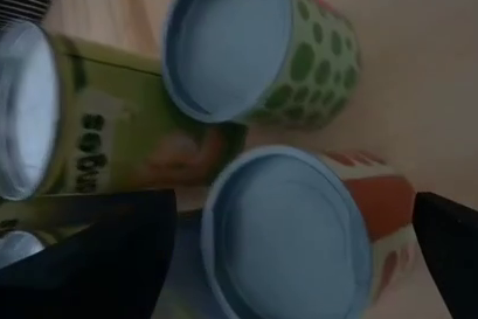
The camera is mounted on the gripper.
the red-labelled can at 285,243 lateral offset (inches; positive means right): -0.2
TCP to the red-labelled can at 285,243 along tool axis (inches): 0.5
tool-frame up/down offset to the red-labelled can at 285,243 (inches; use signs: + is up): -0.7
